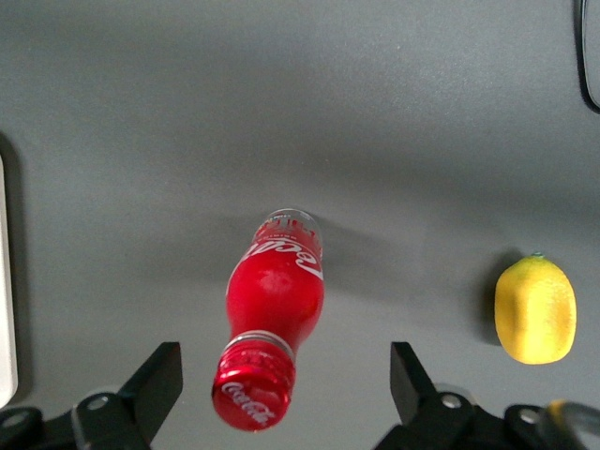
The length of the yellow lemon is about 8 cm.
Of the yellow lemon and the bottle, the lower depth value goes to the bottle.
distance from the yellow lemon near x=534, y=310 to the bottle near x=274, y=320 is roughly 21 cm
